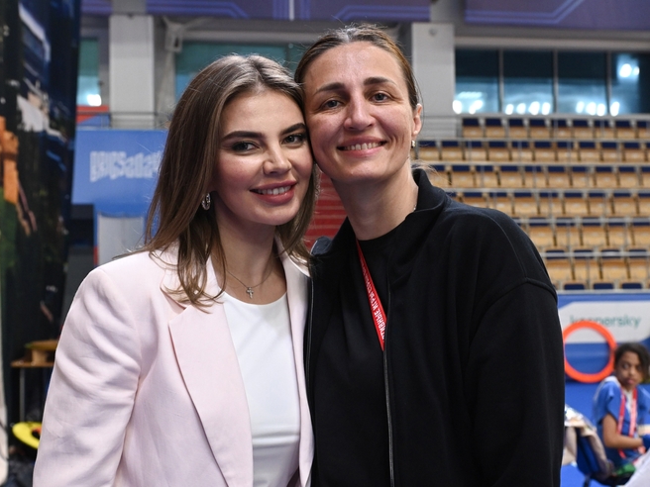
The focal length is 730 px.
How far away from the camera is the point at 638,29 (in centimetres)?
1363

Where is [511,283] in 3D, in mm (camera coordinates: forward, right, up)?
(1464, 373, -80)

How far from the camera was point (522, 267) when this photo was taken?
1473 mm

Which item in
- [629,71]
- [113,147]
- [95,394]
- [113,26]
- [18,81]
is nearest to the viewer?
[95,394]

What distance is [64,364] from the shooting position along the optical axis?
1512mm

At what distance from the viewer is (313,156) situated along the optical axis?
71.8 inches

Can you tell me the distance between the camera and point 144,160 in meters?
10.7

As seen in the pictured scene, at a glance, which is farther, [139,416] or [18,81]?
[18,81]

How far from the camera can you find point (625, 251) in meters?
11.7

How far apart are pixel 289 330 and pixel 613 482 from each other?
354cm

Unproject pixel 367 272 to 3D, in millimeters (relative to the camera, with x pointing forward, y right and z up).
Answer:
(1762, 101, -70)

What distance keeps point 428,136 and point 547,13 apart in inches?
123

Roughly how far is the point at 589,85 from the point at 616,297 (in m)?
6.64

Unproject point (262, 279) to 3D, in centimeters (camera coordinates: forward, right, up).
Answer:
(190, -16, -9)

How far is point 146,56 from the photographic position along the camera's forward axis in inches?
504

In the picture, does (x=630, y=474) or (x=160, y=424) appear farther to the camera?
(x=630, y=474)

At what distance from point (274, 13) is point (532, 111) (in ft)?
18.4

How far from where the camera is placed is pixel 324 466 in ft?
5.38

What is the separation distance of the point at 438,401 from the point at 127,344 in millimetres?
664

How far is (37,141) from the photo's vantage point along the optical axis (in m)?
5.05

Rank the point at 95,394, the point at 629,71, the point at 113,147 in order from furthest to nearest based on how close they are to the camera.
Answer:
1. the point at 629,71
2. the point at 113,147
3. the point at 95,394

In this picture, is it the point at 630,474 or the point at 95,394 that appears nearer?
the point at 95,394

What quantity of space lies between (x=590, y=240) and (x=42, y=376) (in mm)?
9369
